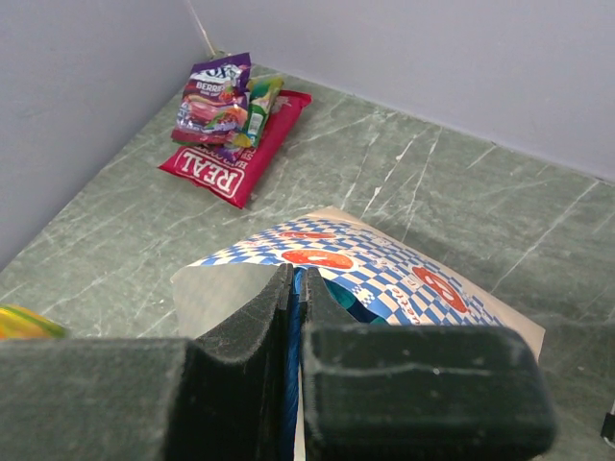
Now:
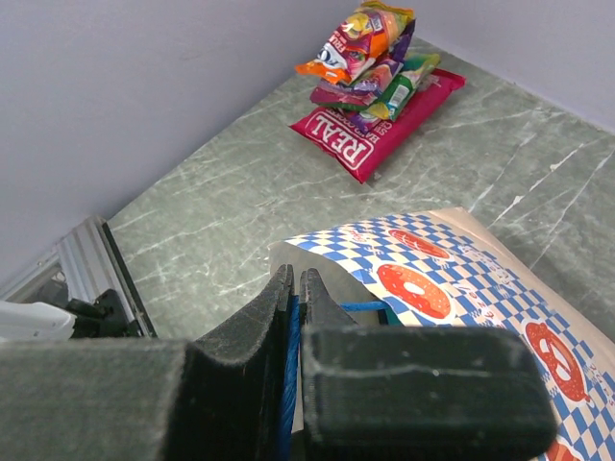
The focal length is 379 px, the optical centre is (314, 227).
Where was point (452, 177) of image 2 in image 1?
[319, 183]
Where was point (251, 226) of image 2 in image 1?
[138, 273]
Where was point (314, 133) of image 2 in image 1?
[184, 169]
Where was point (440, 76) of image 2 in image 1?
[289, 96]
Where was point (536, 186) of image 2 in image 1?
[389, 176]
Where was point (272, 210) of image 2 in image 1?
[158, 252]
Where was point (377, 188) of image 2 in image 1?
[255, 208]
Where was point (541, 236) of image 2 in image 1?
[402, 217]
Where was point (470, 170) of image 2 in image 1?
[333, 174]
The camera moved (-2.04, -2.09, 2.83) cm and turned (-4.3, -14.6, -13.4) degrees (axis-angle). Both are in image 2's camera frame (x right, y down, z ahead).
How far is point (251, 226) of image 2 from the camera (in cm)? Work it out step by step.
Match in image 1: (138, 273)
Lens distortion: small
Corrected for the turn = (138, 273) rotated by (4.3, 14.6, 13.4) degrees = (243, 214)
Shift in y = 214 - 226 = -12 px
Pixels from centre = 214 - 227 = -13 px
Depth = (focal length * move down - pixels from centre * move ahead) / shift = (379 * (-2.09) - (-13) * 2.83) / (-12) = (-792.11 - (-36.79)) / (-12) = -755.32 / (-12) = 62.9 cm
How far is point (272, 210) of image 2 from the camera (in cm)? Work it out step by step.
Match in image 1: (158, 252)
Lens distortion: small
Corrected for the turn = (158, 252) rotated by (4.3, 14.6, 13.4) degrees = (263, 199)
Shift in y = 199 - 210 = -11 px
Pixels from centre = 199 - 227 = -28 px
Depth = (focal length * move down - pixels from centre * move ahead) / shift = (379 * (-2.09) - (-28) * 2.83) / (-11) = (-792.11 - (-79.24)) / (-11) = -712.87 / (-11) = 64.8 cm
